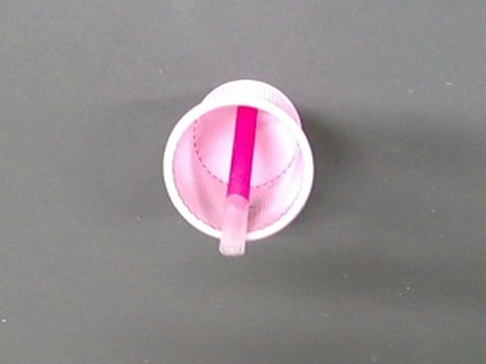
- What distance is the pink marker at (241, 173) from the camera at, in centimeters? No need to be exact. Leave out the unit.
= 40
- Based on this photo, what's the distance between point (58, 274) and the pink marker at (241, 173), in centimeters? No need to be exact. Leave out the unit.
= 20
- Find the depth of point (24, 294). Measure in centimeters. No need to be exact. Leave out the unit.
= 51
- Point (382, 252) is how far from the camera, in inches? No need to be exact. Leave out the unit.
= 19
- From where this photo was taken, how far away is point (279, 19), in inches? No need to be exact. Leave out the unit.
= 17
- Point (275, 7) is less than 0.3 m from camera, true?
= Nope
